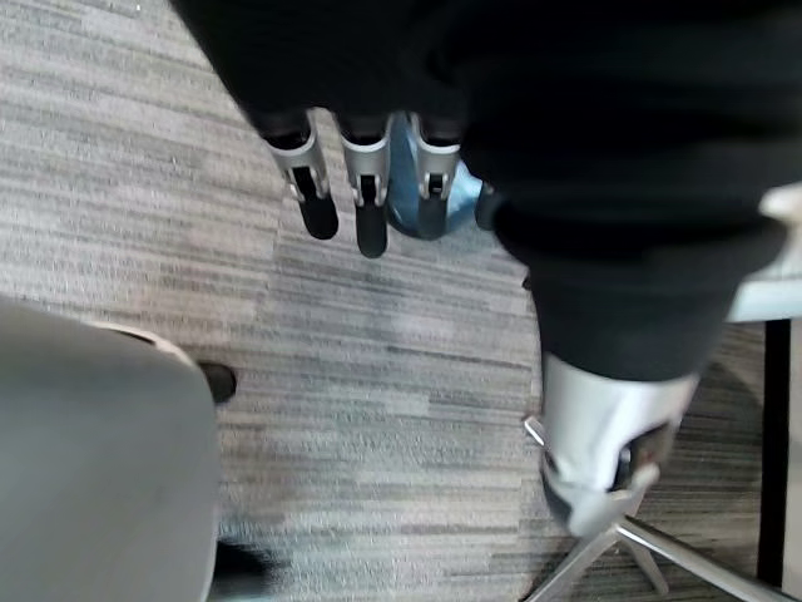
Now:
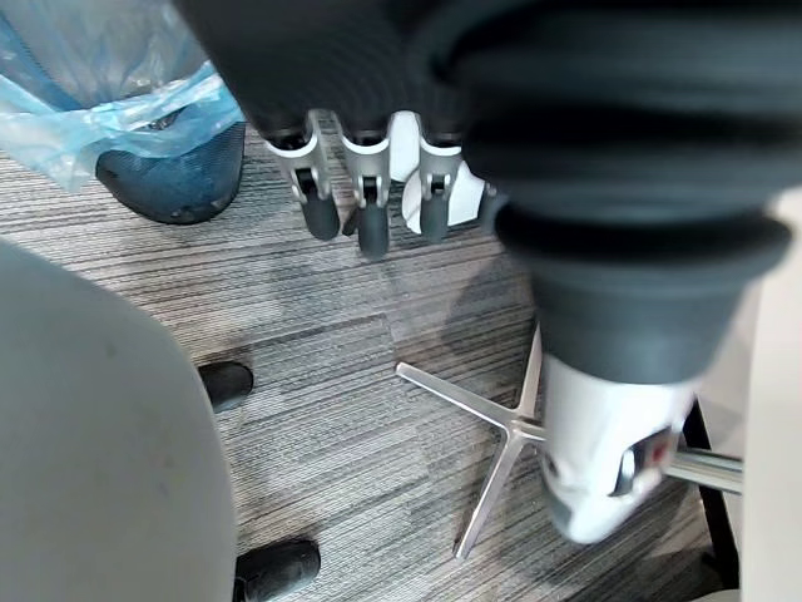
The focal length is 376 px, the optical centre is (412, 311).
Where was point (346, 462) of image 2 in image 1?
[457, 484]
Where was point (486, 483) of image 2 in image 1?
[570, 560]
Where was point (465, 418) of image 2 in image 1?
hidden
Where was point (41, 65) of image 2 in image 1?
hidden
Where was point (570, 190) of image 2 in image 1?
on the gripper
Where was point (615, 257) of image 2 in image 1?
on the gripper
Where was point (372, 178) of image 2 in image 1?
on the gripper
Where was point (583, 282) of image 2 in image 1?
on the gripper
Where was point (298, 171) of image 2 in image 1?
on the gripper
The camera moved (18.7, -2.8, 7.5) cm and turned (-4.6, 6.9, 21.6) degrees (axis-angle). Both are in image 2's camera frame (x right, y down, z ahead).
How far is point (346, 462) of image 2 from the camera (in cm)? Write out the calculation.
In image 1: (457, 484)
Lens distortion: small
Corrected for the turn = (457, 484) rotated by (4.6, -6.9, -21.6) degrees = (464, 428)
Shift in x = 464 - 346 = 118 px
Pixels from centre = 464 - 412 = 52 px
Depth = (focal length × move right - pixels from centre × move ahead) / shift = (376 × 18.7 - 52 × 7.5) / 118 = (7031.2 - 390) / 118 = 6641.2 / 118 = 56.3 cm
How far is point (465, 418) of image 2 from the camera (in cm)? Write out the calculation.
In image 1: hidden, so can't triangulate
Depth ≈ 65.7 cm
